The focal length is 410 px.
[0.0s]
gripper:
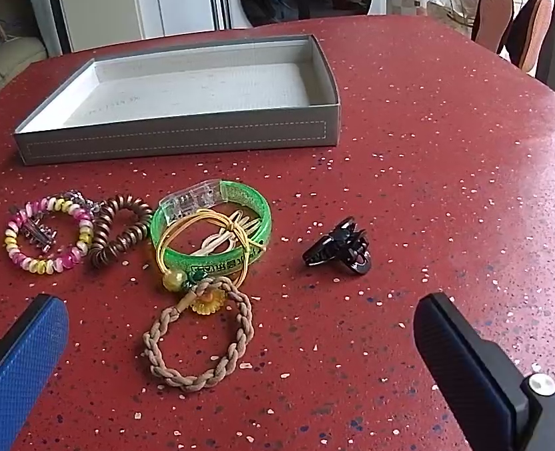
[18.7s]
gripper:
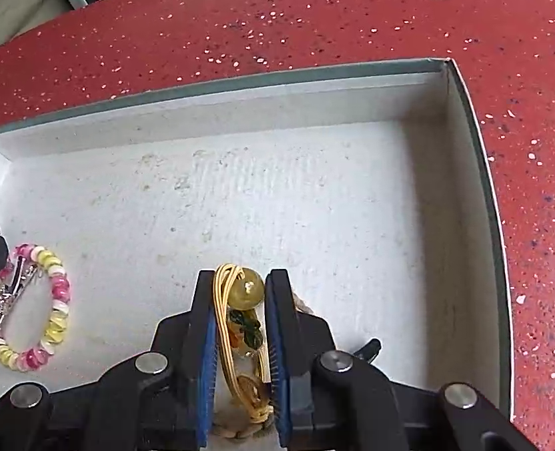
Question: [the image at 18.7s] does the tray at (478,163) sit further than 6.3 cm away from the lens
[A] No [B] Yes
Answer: B

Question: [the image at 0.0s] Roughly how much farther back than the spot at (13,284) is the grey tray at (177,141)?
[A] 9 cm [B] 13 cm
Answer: A

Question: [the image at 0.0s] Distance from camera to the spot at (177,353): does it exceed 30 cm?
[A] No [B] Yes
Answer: A

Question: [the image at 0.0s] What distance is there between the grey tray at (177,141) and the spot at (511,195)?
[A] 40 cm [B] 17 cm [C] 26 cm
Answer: C

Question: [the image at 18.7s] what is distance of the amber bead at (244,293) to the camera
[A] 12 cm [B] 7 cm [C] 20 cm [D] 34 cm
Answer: A

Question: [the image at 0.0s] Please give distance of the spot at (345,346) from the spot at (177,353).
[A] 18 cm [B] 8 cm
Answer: B

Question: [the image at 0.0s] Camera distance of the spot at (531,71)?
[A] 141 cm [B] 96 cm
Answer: B

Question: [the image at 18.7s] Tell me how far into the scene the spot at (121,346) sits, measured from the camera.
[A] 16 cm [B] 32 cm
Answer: A

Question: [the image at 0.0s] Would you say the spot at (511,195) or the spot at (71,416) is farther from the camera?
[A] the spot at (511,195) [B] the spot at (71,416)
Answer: A

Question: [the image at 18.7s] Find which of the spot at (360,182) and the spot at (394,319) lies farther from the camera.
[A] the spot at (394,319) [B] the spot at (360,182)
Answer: B

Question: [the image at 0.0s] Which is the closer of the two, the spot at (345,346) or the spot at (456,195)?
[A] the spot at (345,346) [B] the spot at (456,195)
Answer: A

